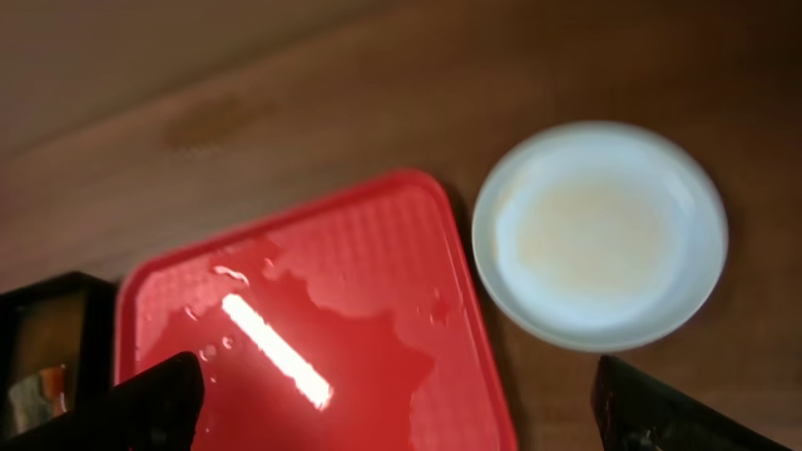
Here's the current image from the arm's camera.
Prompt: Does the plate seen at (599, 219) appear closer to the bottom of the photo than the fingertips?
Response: No.

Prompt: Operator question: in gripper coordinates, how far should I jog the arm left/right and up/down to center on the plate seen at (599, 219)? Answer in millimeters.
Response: Right: 177 mm; down: 74 mm.

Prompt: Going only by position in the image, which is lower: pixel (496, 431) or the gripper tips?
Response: Pixel (496, 431).

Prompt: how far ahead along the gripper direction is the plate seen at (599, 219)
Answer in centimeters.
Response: 25.6 cm.

